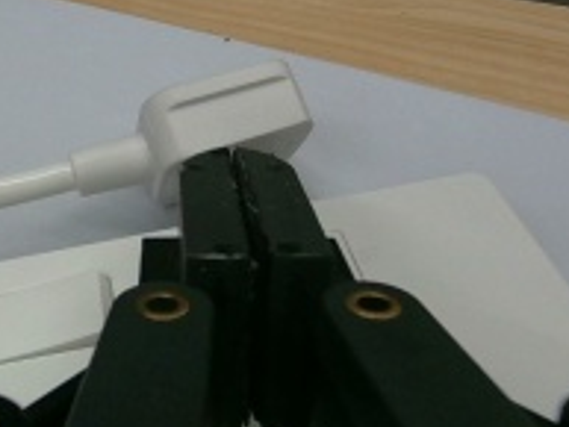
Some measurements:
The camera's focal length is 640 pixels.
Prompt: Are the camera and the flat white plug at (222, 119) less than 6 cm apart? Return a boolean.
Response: False

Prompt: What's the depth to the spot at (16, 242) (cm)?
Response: Around 15.2 cm.

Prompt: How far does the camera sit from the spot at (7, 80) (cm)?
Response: It's roughly 19.1 cm from the lens.

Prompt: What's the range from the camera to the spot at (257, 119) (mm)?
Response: 136 mm or so.

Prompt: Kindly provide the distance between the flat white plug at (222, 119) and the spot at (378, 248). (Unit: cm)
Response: Close to 4.1 cm.

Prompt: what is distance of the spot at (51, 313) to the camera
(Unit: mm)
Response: Its depth is about 108 mm.

